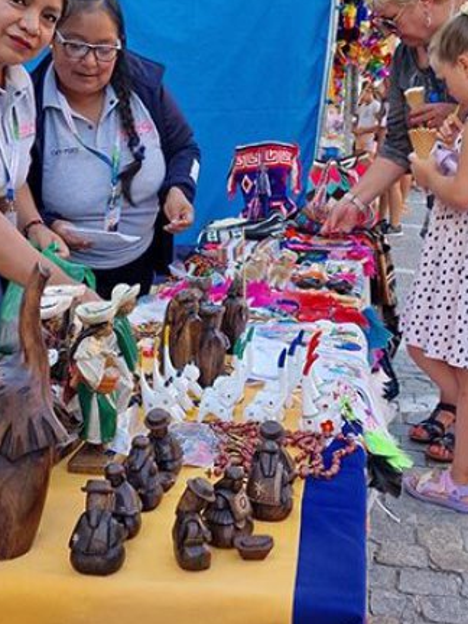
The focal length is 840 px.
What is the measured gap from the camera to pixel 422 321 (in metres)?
2.82

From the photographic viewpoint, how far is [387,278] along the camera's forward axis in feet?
12.7

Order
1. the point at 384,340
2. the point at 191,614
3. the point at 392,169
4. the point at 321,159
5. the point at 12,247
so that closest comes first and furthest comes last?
the point at 191,614
the point at 12,247
the point at 384,340
the point at 392,169
the point at 321,159

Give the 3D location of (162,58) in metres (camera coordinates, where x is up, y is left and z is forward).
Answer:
(1.41, 0.40, 4.60)

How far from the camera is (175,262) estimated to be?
2.91 metres

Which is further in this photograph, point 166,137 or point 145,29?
point 145,29

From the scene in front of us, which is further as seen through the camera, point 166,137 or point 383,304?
point 383,304

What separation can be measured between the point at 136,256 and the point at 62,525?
1.55 meters

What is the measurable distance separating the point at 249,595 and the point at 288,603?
0.05 metres

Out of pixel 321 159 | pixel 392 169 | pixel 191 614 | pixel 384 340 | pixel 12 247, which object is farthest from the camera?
pixel 321 159

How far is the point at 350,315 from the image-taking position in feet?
7.91

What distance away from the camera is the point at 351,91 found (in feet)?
23.4

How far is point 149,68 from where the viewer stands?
273cm

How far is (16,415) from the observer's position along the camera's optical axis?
1155mm

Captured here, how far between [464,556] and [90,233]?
5.18ft

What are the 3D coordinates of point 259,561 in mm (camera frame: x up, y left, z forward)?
(-355, -35, 1211)

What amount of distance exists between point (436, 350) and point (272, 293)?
59cm

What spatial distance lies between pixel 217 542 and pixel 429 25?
2226 mm

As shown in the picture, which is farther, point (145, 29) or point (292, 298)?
point (145, 29)

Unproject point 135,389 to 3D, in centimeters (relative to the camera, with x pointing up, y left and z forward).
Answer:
(-16, 20, 170)

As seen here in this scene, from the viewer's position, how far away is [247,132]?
4.70 m

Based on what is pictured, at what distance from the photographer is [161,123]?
108 inches

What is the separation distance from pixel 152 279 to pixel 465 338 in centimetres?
108
